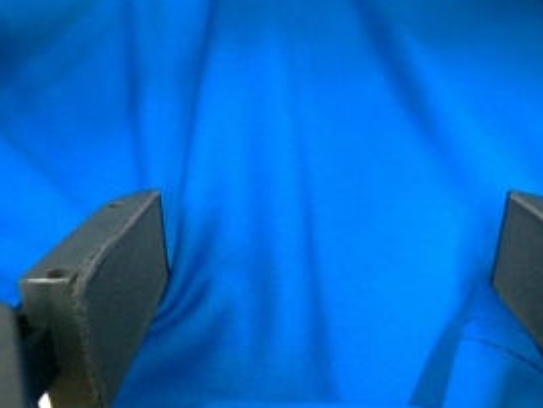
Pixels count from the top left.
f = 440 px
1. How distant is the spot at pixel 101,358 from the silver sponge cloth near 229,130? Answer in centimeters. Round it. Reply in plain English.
I can't find the silver sponge cloth in this picture.
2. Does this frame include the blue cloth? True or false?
true
